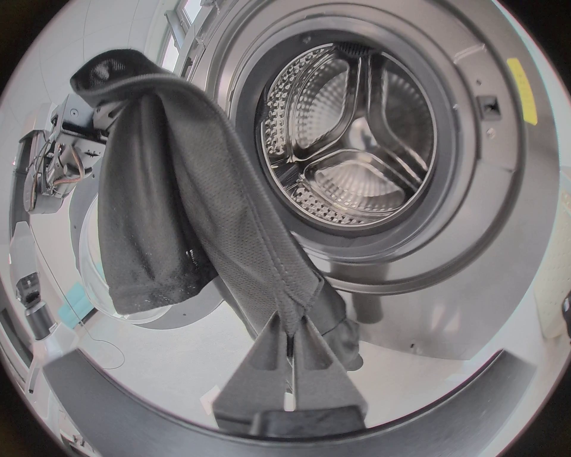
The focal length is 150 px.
Q1. What depth does the camera see the point at (225, 101) at? I need it in inches.
A1. 8.2 inches

Q2. How far is the point at (334, 117) from me, looking through this camera? I need it in inches.
A2. 14.6 inches

Q3. How much extra distance from the camera does the point at (349, 156) have compared with the point at (263, 137)? I need it in inches.
A3. 4.2 inches

